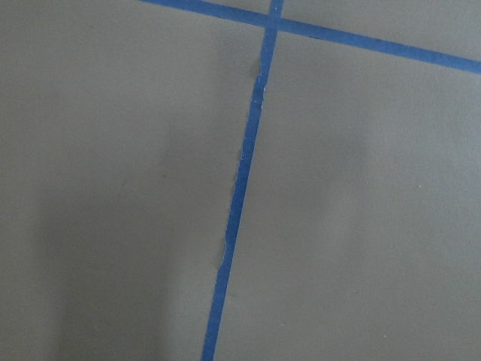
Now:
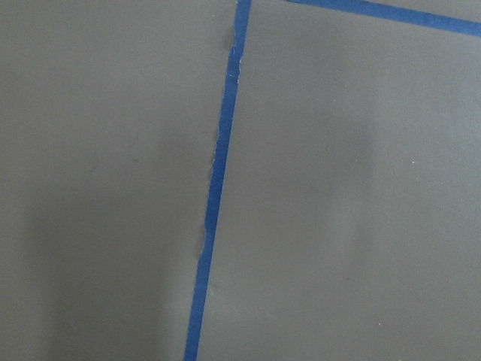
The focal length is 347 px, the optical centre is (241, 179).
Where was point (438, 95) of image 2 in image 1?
[443, 126]
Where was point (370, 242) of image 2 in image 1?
[378, 259]
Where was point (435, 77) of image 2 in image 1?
[441, 110]
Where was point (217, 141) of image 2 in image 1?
[240, 161]
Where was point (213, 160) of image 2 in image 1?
[235, 178]
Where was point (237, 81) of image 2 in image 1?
[260, 107]
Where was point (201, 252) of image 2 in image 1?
[221, 263]
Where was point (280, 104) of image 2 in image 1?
[299, 129]
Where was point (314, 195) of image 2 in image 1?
[327, 214]
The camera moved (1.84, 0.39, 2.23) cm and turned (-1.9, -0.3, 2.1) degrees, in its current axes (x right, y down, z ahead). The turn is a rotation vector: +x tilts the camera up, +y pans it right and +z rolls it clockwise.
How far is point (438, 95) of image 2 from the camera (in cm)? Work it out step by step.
Same point in image 1: (443, 126)
Lens distortion: small
Corrected for the turn = (443, 126) rotated by (1.9, 0.3, -2.1) degrees = (444, 106)
Shift in y = 106 − 95 = 11 px
Pixels from centre = 106 − 179 = -73 px
Depth = (focal length × move down − pixels from centre × move ahead) / shift = (347 × 0.39 − (-73) × 2.23) / 11 = (135.33 − (-162.79)) / 11 = 298.12 / 11 = 27.1 cm
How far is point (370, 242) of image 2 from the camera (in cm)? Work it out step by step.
Same point in image 1: (378, 259)
Lens distortion: small
Corrected for the turn = (378, 259) rotated by (1.9, 0.3, -2.1) degrees = (382, 242)
Shift in x = 382 − 370 = 12 px
Pixels from centre = 382 − 241 = 141 px
Depth = (focal length × move right − pixels from centre × move ahead) / shift = (347 × 1.84 − 141 × 2.23) / 12 = (638.48 − 314.43) / 12 = 324.05 / 12 = 27.0 cm
